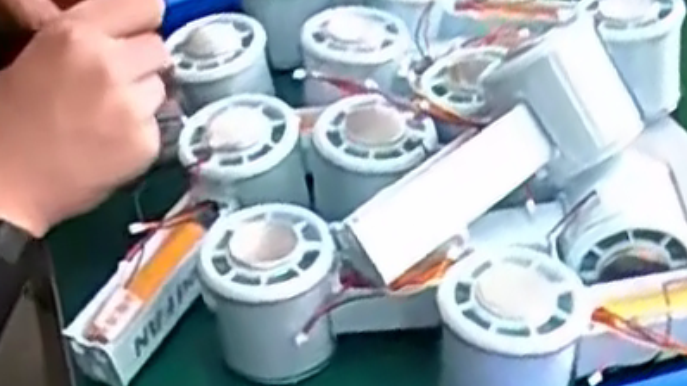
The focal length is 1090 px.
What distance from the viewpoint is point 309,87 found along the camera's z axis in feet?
1.943

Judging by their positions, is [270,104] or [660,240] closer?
[660,240]

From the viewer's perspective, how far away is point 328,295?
0.458 meters

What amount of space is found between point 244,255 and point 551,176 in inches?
5.57

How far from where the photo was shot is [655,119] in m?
0.586

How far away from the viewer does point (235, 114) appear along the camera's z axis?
21.32 inches

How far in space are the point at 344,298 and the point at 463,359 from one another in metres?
0.059

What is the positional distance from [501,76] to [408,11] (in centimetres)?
15.3

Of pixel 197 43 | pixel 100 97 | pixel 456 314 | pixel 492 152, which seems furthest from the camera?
pixel 197 43

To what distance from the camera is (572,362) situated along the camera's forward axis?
42.9 centimetres

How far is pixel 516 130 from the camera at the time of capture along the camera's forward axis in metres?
0.475

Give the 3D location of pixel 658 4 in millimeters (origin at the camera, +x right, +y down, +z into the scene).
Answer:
(169, -102, 584)

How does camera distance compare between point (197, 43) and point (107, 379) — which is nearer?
point (107, 379)

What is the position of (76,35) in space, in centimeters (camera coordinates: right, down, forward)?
(-12.8, -7.6, 53.2)

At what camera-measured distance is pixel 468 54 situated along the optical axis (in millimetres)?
560

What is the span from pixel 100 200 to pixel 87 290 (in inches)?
2.29

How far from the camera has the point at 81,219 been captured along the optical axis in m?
0.514

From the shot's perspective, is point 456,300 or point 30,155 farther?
point 30,155

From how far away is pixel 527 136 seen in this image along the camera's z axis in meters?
0.478

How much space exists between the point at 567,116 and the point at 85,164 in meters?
0.221

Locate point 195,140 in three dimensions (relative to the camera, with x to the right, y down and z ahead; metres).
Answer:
(-0.071, -0.025, 0.530)

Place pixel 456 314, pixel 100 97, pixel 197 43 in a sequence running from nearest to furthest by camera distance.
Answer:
pixel 456 314, pixel 100 97, pixel 197 43

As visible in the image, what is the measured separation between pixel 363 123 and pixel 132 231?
0.120 m
